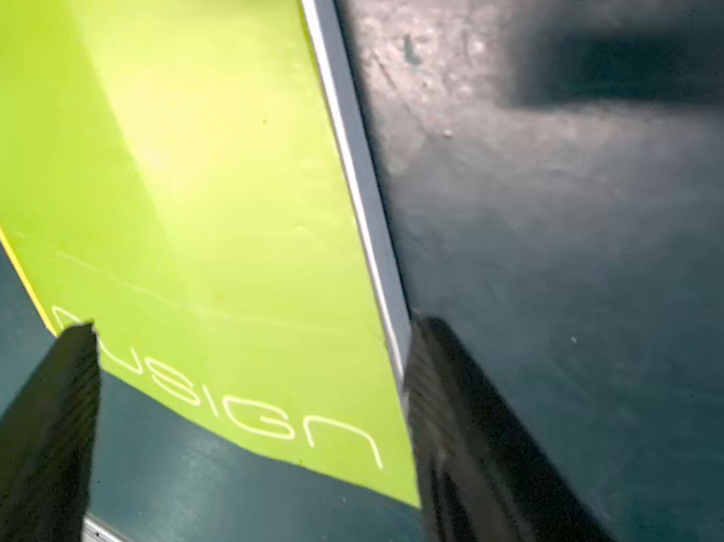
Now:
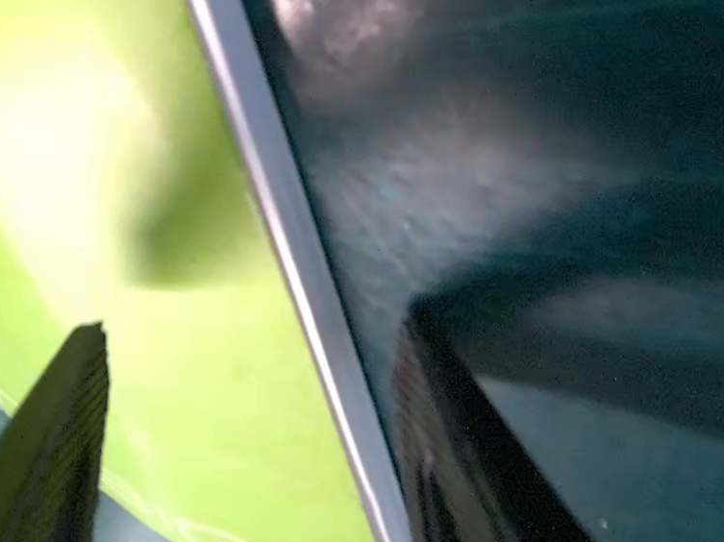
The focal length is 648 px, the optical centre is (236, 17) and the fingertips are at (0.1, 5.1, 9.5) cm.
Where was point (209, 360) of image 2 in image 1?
[264, 224]
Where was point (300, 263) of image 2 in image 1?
[345, 120]
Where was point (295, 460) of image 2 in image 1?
[331, 309]
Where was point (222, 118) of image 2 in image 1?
[296, 5]
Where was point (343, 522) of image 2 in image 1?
[370, 366]
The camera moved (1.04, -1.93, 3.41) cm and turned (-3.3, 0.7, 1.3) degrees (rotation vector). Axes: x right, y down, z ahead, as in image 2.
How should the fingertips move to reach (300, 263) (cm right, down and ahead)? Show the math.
Same point in image 1: (345, 120)
Lens distortion: small
With the camera's turn undone = (345, 120) rotated by (3.3, -0.7, -1.3) degrees = (338, 79)
Disparity in y = 79 - 263 = -184 px
Pixels from centre = 79 - 17 = 62 px
Depth = (focal length * move down - pixels from centre * move ahead) / disparity = (648 * (-1.93) - 62 * 3.41) / (-184) = (-1250.64 - 211.42) / (-184) = -1462.06 / (-184) = 7.9 cm
Right of the camera ≈ 0.8 cm
Down from the camera ≈ 2.8 cm
Offset = (right, down, depth) - fingertips = (0.8, 2.8, 7.9) - (0.1, 5.1, 9.5) = (0.7, -2.3, -1.6) cm
Between the fingers? no
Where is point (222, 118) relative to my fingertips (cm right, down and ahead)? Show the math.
Same point in image 1: (296, 5)
Lens distortion: small
With the camera's turn undone = (296, 5) rotated by (3.3, -0.7, -1.3) degrees = (287, -34)
Disparity in y = -34 - 118 = -152 px
Pixels from centre = -34 - 17 = -51 px
Depth = (focal length * move down - pixels from centre * move ahead) / disparity = (648 * (-1.93) - (-51) * 3.41) / (-152) = (-1250.64 - (-173.91)) / (-152) = -1076.73 / (-152) = 7.1 cm
Right of the camera = (x - centre x) * depth / focal length = (222 - 236) * 7.1 / 648 = -0.2 cm
Down from the camera = (y - centre y) * depth / focal length = (118 - 17) * 7.1 / 648 = 1.1 cm
Offset = (right, down, depth) - fingertips = (-0.2, 1.1, 7.1) - (0.1, 5.1, 9.5) = (-0.3, -4.0, -2.4) cm
Between the fingers? no
